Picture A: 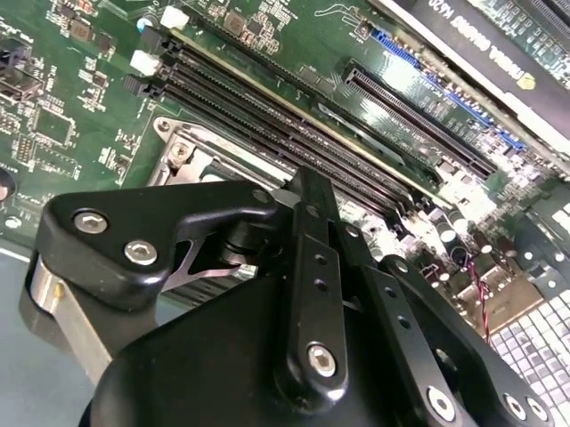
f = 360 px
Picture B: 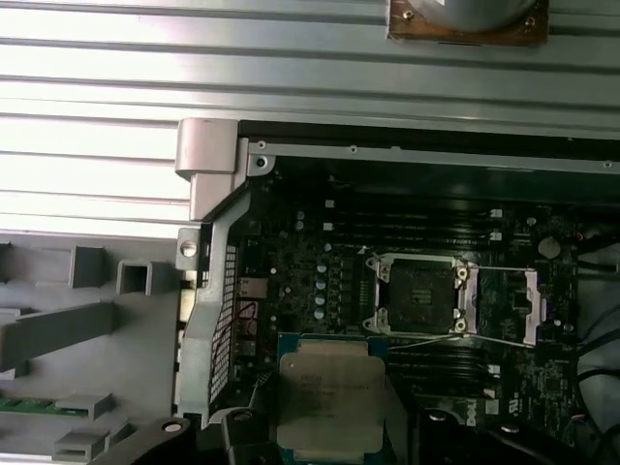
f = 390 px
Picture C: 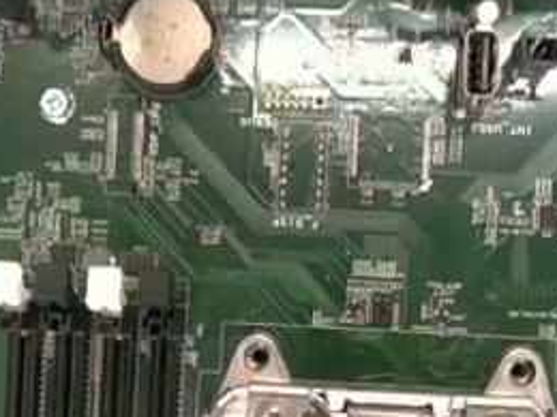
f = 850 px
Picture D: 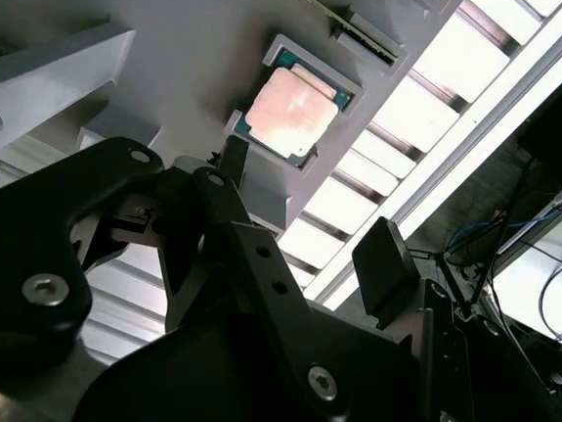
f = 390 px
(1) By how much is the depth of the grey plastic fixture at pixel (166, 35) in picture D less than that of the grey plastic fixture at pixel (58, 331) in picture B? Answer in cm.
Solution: 7.6 centimetres
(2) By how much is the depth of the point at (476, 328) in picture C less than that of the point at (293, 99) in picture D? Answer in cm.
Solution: 3.9 centimetres
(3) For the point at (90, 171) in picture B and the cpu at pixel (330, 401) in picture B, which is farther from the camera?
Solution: the point at (90, 171) in picture B
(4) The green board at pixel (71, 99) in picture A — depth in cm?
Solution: 16.1 centimetres
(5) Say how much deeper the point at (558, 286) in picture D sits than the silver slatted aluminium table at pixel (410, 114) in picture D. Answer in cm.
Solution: 101.7 centimetres
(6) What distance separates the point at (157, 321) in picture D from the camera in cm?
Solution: 34.7 centimetres
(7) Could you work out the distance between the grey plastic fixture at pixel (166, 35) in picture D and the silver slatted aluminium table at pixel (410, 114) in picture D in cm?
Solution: 15.1 centimetres
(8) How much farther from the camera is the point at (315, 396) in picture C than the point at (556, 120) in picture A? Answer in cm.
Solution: 8.0 centimetres
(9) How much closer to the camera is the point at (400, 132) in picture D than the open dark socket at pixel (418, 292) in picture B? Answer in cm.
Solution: 9.8 centimetres
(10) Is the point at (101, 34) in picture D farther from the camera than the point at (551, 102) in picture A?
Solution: yes
